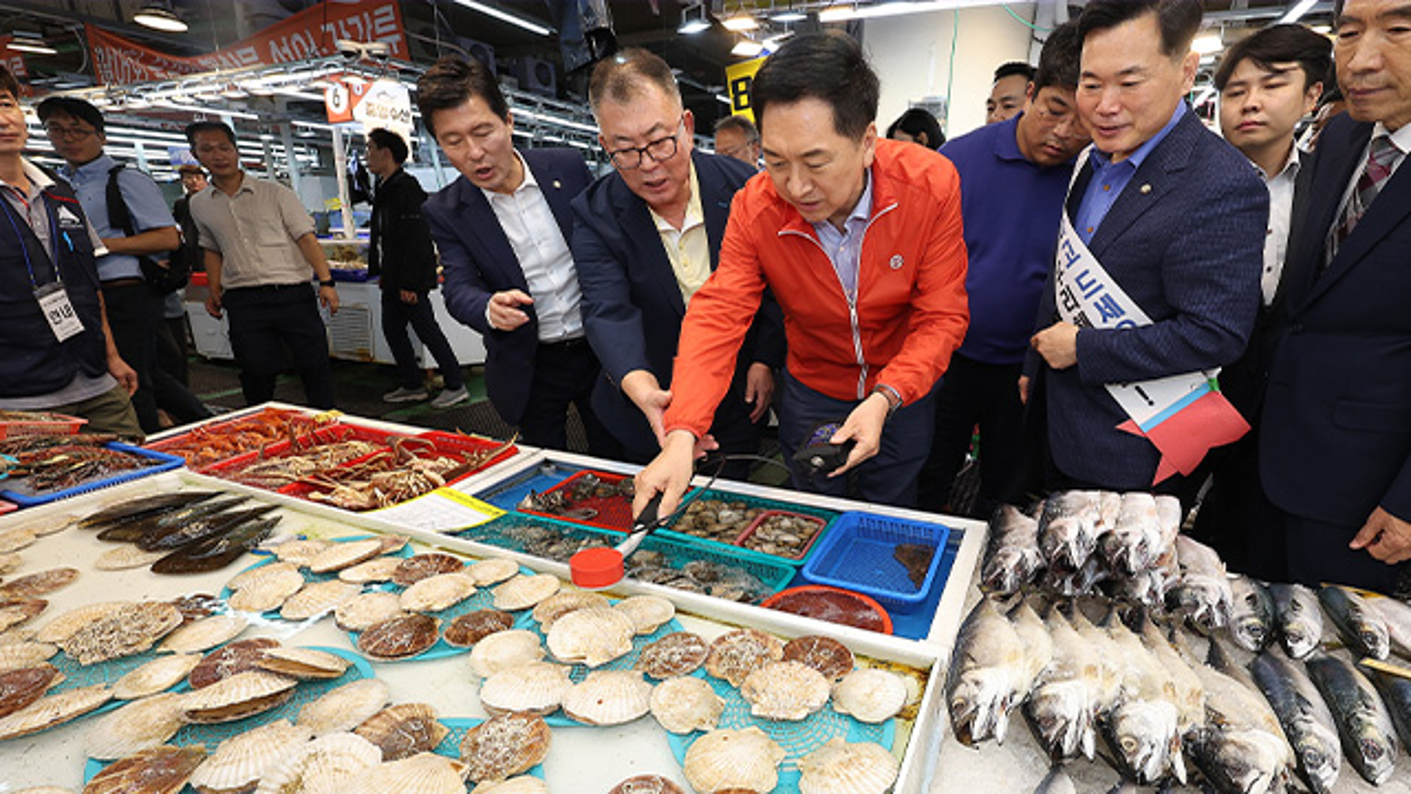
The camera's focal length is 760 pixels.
Let's figure out how wide the man in orange jacket at (832, 281) is. -> I'd put it at 0.42 m.
what is distance between the scallop shell at (237, 698) and the plastic crate at (876, 559) -> Around 0.85 m.
When you look at this photo, can you tell me which of the two, the dark suit jacket at (1171, 285) or the scallop shell at (237, 698), is positioned farther away from the camera that took it? -> I'd go with the dark suit jacket.
Along whichever side is longest, how long is the scallop shell at (237, 698)? -> Estimated 0.13 m.
From end to end, how long is the man in dark jacket at (406, 274)? -> That's around 1.39 m.
Which is at a greater distance from the camera, the man in orange jacket at (832, 281) or the man in dark jacket at (406, 274)? -> The man in dark jacket, I'd say.
Say which is nearer to the lens: the plastic crate at (876, 559) or the man wearing blue suit at (658, 261). -> the plastic crate
